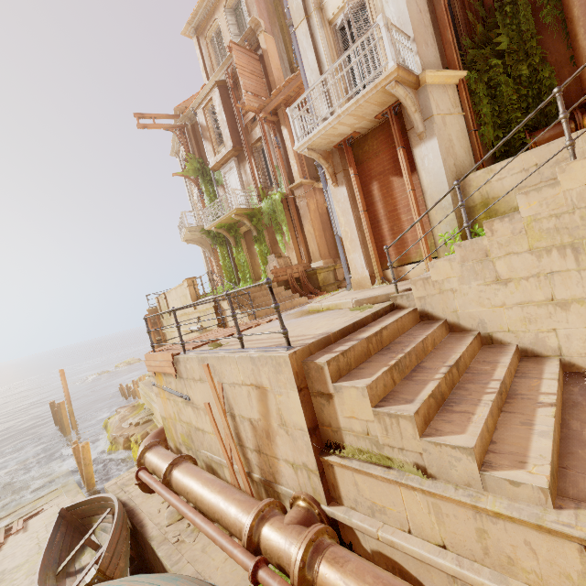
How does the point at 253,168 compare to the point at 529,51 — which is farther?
the point at 253,168

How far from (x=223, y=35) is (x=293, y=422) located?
21399 millimetres

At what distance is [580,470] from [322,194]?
599 inches

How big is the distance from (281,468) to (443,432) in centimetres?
247

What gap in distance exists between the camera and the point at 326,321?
561 cm

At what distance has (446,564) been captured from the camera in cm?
273

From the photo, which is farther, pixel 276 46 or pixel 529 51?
pixel 276 46

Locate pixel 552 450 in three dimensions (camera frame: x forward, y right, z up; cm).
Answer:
(262, 232, -141)

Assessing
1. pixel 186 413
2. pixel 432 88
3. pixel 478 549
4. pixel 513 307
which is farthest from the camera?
pixel 432 88

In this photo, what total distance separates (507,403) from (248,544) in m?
3.66

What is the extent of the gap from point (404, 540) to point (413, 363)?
77.5 inches

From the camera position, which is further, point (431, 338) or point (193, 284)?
point (193, 284)

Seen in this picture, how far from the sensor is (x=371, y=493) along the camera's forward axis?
335cm

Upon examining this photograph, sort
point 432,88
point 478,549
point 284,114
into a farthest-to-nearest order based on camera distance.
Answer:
point 284,114 > point 432,88 > point 478,549

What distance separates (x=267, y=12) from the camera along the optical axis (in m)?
15.6

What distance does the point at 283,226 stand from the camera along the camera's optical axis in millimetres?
15727

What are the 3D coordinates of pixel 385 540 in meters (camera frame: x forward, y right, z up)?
(3.18, 1.00, -2.69)

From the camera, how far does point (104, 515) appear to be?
752 cm

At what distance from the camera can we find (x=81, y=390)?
4747 cm

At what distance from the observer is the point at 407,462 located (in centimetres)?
300

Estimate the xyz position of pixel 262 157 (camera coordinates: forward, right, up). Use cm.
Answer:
(1736, -182, 806)

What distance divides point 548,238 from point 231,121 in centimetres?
1798

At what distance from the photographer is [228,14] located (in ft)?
53.7
